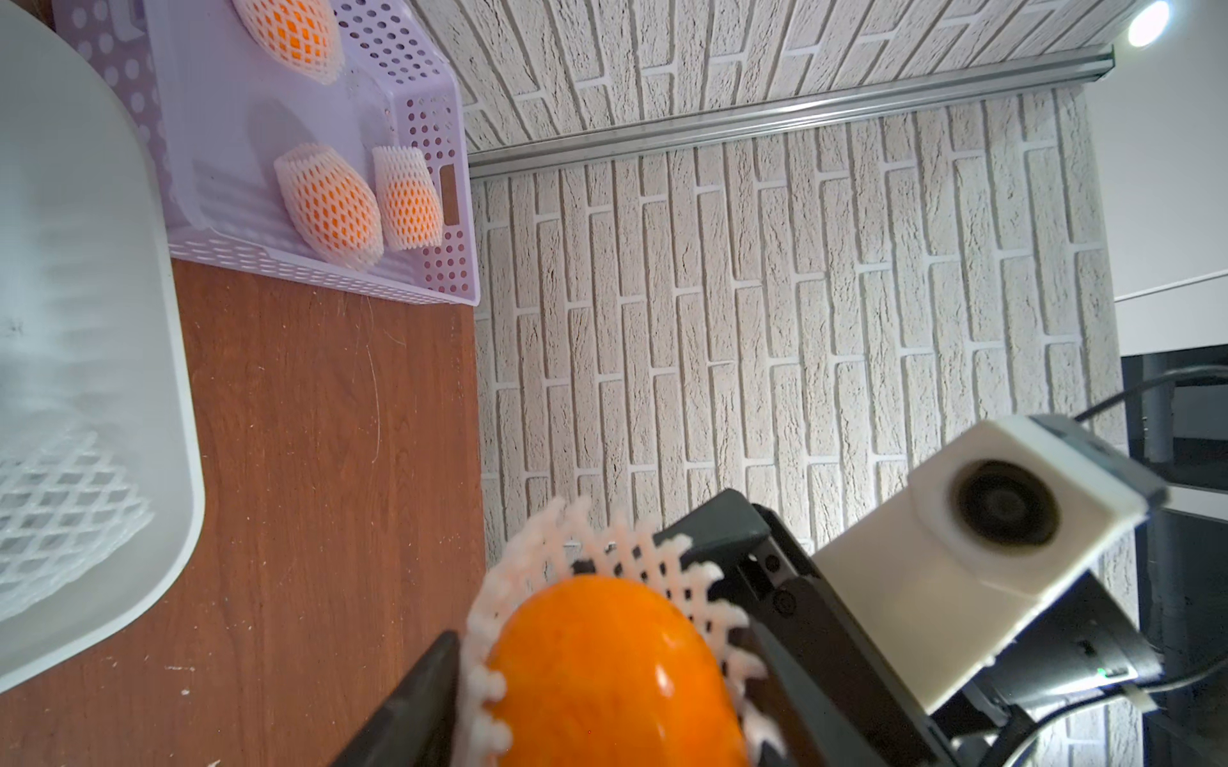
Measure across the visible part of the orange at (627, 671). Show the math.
True size ≈ 4.0 cm
Edge pixels: (499, 671), (720, 671)
Apparent size = 720 - 499 = 221 px
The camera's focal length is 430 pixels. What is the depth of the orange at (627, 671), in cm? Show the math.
Distance from the camera = focal length * true size / apparent size = 430 * 4.0 / 221 = 7.8 cm
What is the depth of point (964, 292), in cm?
61.8
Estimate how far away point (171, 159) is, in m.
0.206
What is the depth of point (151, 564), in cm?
20.6
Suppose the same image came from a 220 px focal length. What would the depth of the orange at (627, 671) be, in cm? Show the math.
Distance from the camera = focal length * true size / apparent size = 220 * 4.0 / 221 = 4.0 cm
